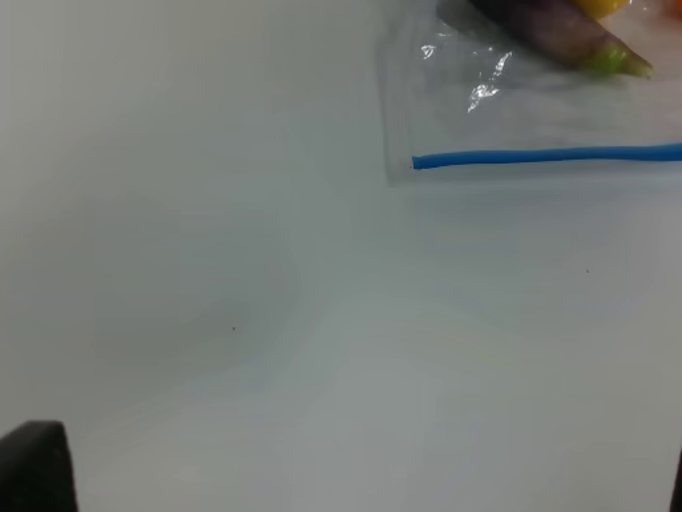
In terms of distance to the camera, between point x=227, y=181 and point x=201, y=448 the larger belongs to point x=227, y=181.
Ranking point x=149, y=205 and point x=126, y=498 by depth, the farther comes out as point x=149, y=205.
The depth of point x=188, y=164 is 50 cm.
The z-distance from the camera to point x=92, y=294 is 45 cm.
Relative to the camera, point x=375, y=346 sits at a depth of 43 cm.
